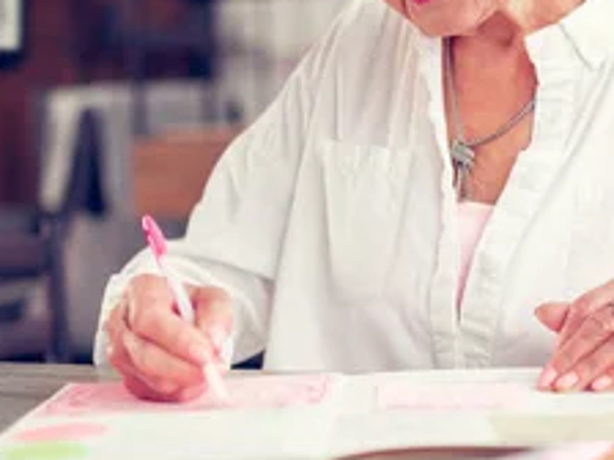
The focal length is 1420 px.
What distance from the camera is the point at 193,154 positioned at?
384 centimetres

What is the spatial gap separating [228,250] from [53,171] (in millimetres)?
3514

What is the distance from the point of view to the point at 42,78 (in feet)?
21.7

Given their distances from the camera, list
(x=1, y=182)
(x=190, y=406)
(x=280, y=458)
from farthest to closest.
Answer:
(x=1, y=182) > (x=190, y=406) > (x=280, y=458)

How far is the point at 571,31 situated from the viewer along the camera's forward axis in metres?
1.43

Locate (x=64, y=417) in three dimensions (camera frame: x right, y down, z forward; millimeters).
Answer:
(-167, 129, 1026)

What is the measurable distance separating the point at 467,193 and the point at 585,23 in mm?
213

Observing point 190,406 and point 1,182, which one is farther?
point 1,182

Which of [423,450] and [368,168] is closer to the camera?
[423,450]

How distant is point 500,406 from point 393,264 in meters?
0.52

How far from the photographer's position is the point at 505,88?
59.1 inches

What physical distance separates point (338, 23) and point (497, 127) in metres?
0.29

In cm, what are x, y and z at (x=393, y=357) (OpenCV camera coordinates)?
(9, 13, 145)

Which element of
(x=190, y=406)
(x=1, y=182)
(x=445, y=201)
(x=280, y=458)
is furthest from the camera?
(x=1, y=182)

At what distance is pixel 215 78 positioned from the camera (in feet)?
18.2

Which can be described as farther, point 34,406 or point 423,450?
point 34,406

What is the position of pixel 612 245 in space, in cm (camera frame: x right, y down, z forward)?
(29, 2, 136)

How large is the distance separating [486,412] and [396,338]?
20.3 inches

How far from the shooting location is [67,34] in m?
6.69

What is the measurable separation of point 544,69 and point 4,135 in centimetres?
527

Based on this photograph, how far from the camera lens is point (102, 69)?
689 centimetres

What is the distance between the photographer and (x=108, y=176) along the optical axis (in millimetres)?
4672

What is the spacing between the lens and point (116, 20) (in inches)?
268
